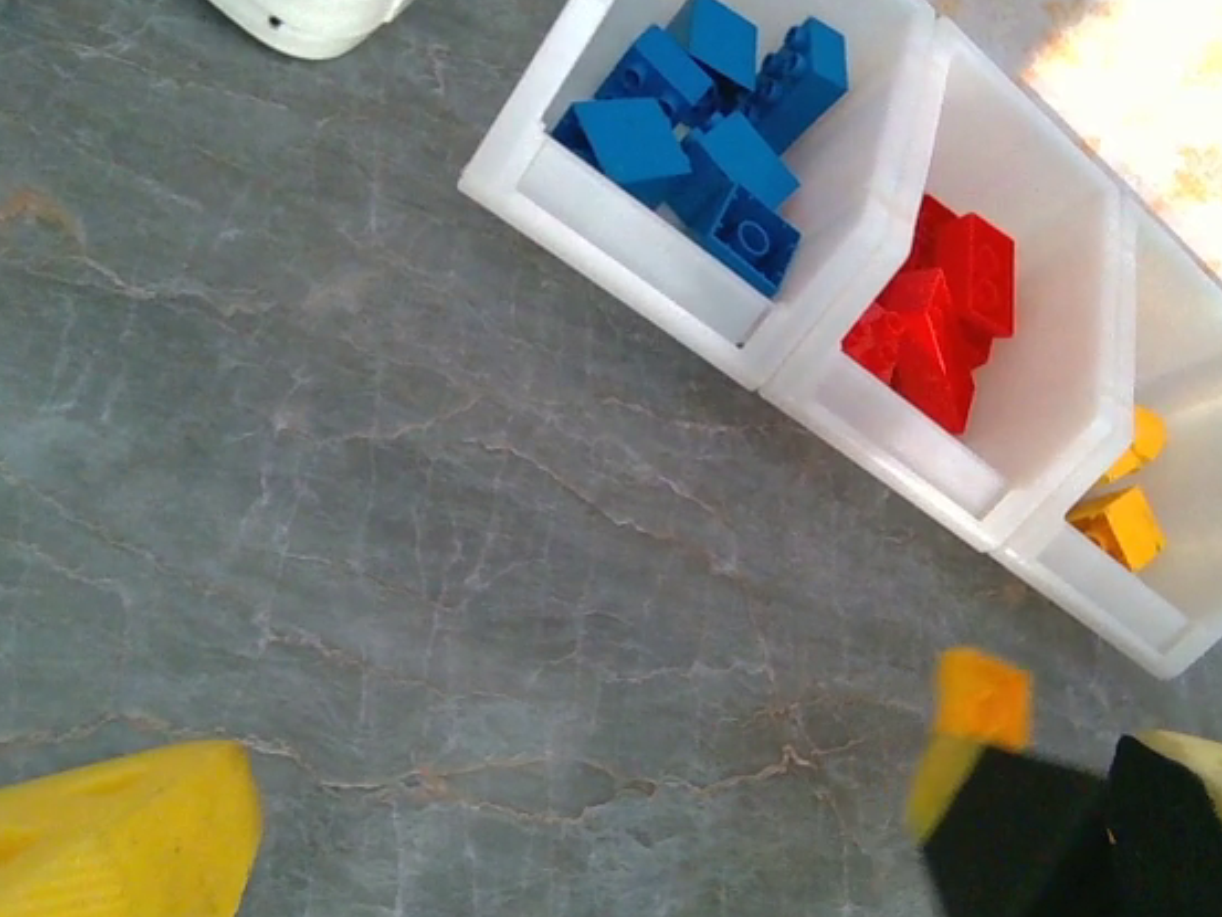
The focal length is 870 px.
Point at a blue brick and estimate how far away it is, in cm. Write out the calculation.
Location: (801, 82)
Edge pixels: (772, 56), (825, 109)
Apparent size = √((825 − 772)² + (109 − 56)²) = 75 px
Actual size ≈ 3.2 cm
Depth = focal length × actual size ÷ apparent size = 870 × 3.2 ÷ 75 = 37.1 cm
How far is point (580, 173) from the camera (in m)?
0.268
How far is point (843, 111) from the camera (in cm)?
35.5
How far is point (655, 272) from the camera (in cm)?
28.2
